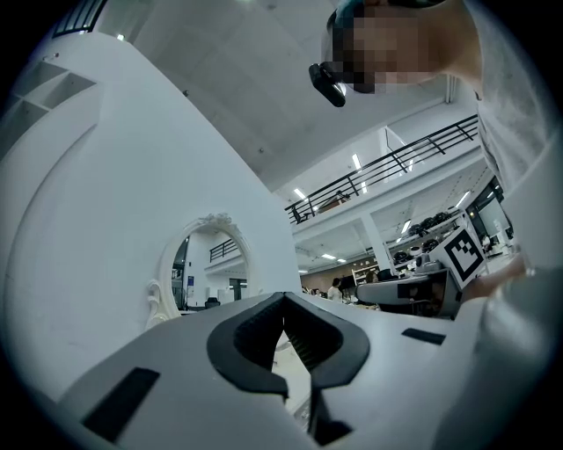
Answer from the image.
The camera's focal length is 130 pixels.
Question: I'm trying to figure out if the spot at pixel (168, 281) or the spot at pixel (170, 237) is closer to the camera. Which?
Answer: The spot at pixel (168, 281)

Question: Need the closer of the spot at pixel (193, 226) and the spot at pixel (361, 333) to the camera.
Answer: The spot at pixel (361, 333)

Question: For this image, determine the depth of the spot at pixel (194, 299). In cm, please. Roughly is fine.
Answer: 52 centimeters

